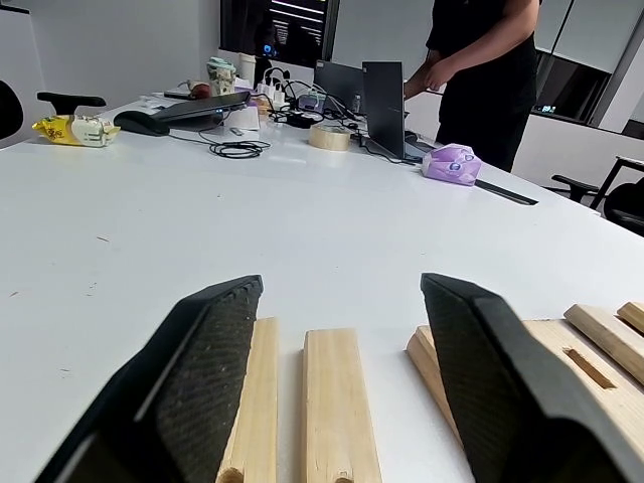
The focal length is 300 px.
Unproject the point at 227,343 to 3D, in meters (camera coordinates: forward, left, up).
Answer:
(0.077, 0.026, -0.020)

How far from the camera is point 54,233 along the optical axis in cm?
27.3

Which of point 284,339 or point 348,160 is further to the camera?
point 348,160

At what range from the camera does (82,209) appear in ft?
1.042

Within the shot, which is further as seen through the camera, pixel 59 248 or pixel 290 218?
pixel 290 218

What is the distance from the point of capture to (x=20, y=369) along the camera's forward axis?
0.529 ft

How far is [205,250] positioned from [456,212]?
42.2cm

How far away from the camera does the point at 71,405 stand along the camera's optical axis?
0.497 ft

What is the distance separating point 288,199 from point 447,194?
35.8 cm

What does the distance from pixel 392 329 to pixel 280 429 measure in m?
0.118

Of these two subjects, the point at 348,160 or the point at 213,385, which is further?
the point at 348,160

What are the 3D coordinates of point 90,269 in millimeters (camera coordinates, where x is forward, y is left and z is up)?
(241, 192, -5)

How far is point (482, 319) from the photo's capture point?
6.7 cm

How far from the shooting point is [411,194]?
0.589 m

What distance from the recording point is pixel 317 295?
0.266 meters

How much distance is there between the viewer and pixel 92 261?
25.0 cm

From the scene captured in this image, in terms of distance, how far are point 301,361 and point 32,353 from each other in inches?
5.99
